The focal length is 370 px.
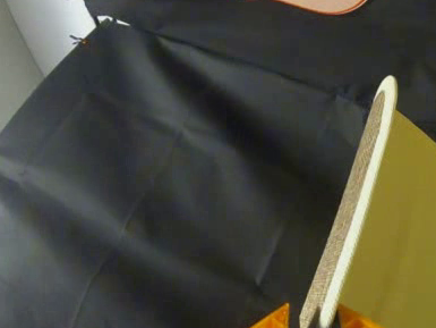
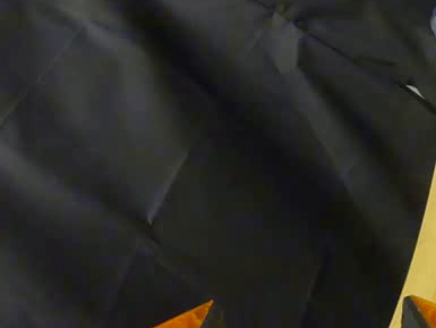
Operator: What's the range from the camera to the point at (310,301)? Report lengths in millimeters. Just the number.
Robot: 689
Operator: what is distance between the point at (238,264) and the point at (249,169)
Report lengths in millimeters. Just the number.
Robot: 215
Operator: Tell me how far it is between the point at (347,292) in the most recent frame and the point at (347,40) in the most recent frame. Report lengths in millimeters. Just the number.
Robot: 638
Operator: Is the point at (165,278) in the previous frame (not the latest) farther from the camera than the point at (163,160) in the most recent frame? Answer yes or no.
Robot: Yes
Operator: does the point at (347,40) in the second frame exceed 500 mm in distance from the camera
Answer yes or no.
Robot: Yes
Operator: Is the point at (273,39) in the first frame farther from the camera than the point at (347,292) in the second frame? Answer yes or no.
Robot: Yes
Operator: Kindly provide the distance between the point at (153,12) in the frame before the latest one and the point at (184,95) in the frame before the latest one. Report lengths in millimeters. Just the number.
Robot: 331
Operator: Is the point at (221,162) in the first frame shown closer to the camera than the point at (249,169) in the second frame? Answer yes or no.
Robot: No
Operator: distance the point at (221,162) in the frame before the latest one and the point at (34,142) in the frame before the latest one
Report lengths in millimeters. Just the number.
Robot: 594
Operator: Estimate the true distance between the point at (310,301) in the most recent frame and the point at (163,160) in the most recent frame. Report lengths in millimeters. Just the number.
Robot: 430
